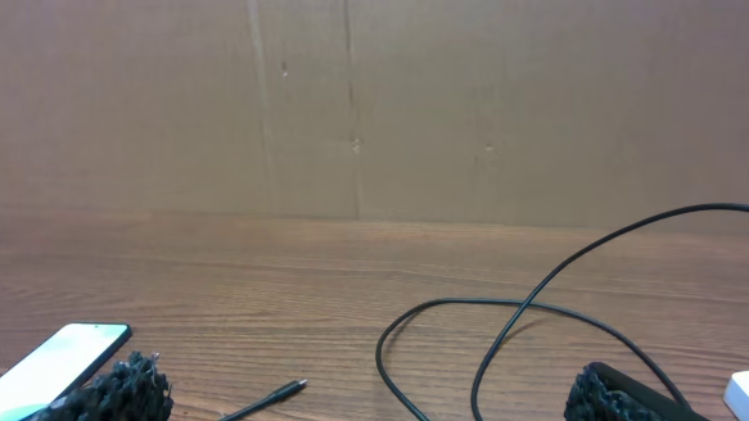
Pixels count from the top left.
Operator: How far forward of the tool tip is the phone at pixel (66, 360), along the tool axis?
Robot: 22.0 centimeters or so.
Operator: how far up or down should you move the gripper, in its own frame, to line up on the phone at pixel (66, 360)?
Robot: Shift 19.5 centimeters down.
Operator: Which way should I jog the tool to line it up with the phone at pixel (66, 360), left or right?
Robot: Left, judging by the image.
